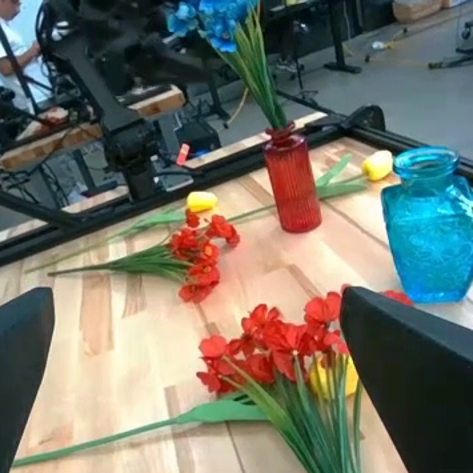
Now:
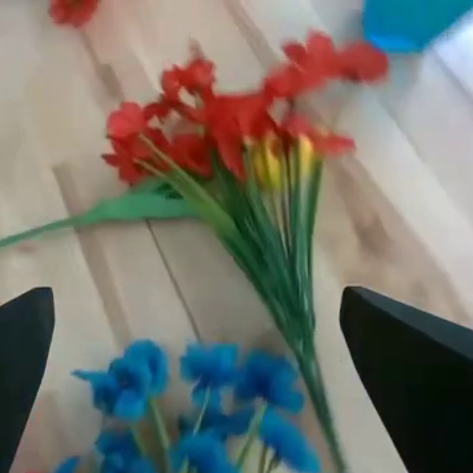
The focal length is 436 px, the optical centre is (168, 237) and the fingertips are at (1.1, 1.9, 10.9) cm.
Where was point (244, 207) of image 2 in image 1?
[296, 401]
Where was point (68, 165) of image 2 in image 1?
[175, 387]
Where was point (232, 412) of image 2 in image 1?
out of view
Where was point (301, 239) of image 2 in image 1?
[344, 424]
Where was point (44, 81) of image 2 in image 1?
[169, 334]
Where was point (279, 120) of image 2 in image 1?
[317, 336]
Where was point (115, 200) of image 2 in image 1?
[203, 406]
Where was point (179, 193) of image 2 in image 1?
[250, 399]
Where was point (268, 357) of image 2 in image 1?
out of view
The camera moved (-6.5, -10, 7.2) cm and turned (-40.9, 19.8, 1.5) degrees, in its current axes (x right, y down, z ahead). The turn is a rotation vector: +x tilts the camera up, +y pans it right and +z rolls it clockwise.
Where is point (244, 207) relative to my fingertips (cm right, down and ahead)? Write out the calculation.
In image 1: (296, 401)
Lens distortion: small
With the camera's turn undone = (296, 401) rotated by (40.9, -19.8, -1.5) degrees = (135, 71)
Parallax in y = 71 - 207 = -136 px
Pixels from centre = 71 - 237 = -166 px
Depth = (focal length * move down - pixels from centre * move ahead) / parallax = (436 * (-10) - (-166) * 7.2) / (-136) = (-4360 - (-1195.2)) / (-136) = -3164.8 / (-136) = 23.3 cm
Right of the camera = (x - centre x) * depth / focal length = (244 - 168) * 23.3 / 436 = 4.1 cm
Down from the camera = (y - centre y) * depth / focal length = (207 - 237) * 23.3 / 436 = -1.6 cm
Offset = (right, down, depth) - fingertips = (4.1, -1.6, 23.3) - (1.1, 1.9, 10.9) = (3.0, -3.5, 12.4) cm
Between the fingers? no
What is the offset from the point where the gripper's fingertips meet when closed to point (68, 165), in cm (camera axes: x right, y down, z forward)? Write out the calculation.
In image 1: (175, 387)
Lens distortion: small
With the camera's turn undone = (175, 387) rotated by (40.9, -19.8, -1.5) degrees = (10, 59)
Parallax in y = 59 - 165 = -106 px
Pixels from centre = 59 - 237 = -178 px
Depth = (focal length * move down - pixels from centre * move ahead) / parallax = (436 * (-10) - (-178) * 7.2) / (-106) = (-4360 - (-1281.6)) / (-106) = -3078.4 / (-106) = 29.0 cm
Right of the camera = (x - centre x) * depth / focal length = (68 - 168) * 29.0 / 436 = -6.7 cm
Down from the camera = (y - centre y) * depth / focal length = (165 - 237) * 29.0 / 436 = -4.8 cm
Offset = (right, down, depth) - fingertips = (-6.7, -4.8, 29.0) - (1.1, 1.9, 10.9) = (-7.8, -6.7, 18.1) cm
Between the fingers? no
